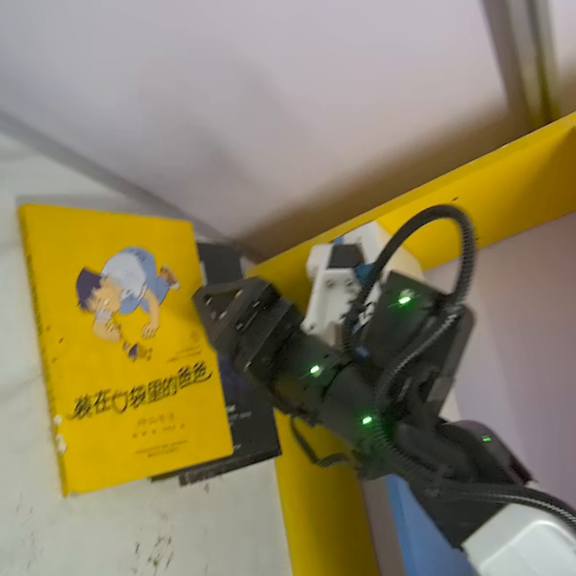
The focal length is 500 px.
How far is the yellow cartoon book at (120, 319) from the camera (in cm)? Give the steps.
Physical size ≈ 20.9 cm
Endpoints: (101, 212), (149, 475)
Size in the image = √((149 − 101)² + (475 − 212)²) = 267 px
Distance from the camera = focal length × physical size ÷ size in the image = 500 × 20.9 ÷ 267 = 39.1 cm
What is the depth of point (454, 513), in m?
0.312
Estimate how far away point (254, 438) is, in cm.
49.1
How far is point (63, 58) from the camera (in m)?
0.389
